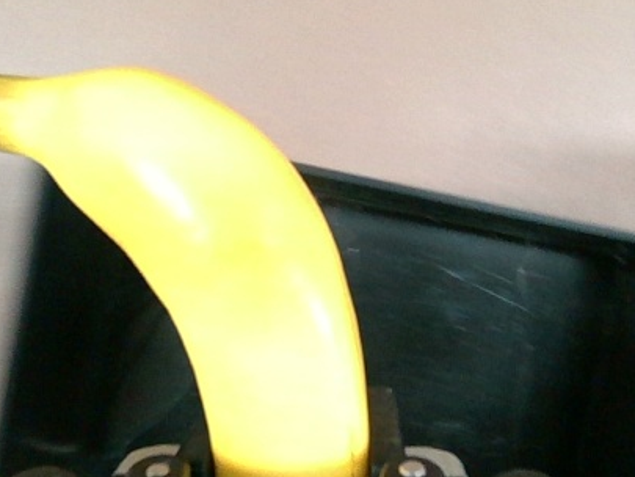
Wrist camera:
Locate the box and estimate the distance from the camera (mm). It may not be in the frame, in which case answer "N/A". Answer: <522, 333>, 366 mm
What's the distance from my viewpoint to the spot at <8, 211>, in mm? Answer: 354 mm
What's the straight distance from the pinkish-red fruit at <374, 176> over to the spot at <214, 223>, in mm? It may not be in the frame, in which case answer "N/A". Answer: N/A
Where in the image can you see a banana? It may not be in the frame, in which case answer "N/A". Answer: <224, 302>
